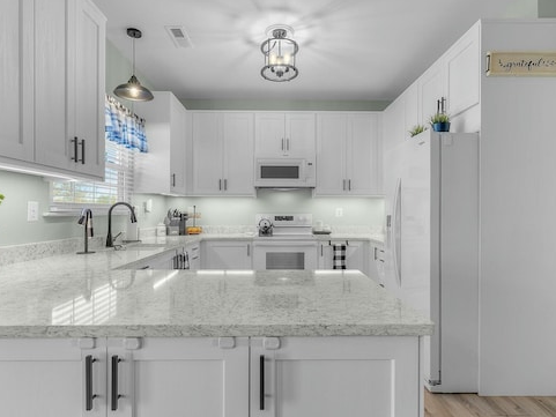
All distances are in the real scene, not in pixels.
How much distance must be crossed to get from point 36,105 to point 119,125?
1.49 m

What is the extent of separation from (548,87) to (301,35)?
6.02 ft

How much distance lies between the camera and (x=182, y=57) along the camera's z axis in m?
3.44

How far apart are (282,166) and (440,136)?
7.39 feet

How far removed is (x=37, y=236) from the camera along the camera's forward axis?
2.23 m

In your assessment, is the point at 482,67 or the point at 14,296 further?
the point at 482,67

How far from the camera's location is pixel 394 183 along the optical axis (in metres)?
2.90

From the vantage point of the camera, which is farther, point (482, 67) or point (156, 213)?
point (156, 213)

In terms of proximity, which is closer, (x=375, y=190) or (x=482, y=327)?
(x=482, y=327)

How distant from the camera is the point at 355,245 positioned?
4067 millimetres

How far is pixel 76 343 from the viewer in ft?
3.02

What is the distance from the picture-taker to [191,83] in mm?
4132

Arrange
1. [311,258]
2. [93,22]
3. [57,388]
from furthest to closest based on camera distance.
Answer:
[311,258]
[93,22]
[57,388]

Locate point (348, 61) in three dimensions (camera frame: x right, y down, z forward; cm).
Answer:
(69, -144, 351)

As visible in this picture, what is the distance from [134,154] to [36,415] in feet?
10.2

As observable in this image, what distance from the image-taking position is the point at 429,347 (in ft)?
7.75

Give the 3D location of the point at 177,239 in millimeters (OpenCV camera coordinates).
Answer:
(-1048, 327, 3741)

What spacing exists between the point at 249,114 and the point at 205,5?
1829 mm

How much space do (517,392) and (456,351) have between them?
0.45 m

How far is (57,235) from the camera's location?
7.96 feet

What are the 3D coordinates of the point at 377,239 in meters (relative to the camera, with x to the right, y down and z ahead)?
(1.08, 0.34, 3.86)

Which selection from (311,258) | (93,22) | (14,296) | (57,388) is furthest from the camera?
(311,258)

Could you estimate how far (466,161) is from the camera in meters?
2.36
